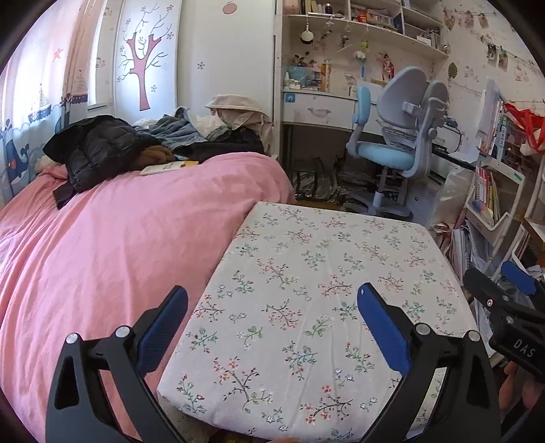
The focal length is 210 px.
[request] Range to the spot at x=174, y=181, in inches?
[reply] 21.5 in
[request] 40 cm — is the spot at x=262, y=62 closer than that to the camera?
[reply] no
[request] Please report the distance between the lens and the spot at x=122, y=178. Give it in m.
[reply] 0.608 m
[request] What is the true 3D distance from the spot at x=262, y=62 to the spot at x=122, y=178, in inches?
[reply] 36.2 in
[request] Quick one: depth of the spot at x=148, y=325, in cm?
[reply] 7.1 cm
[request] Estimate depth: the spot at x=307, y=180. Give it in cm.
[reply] 149.5 cm
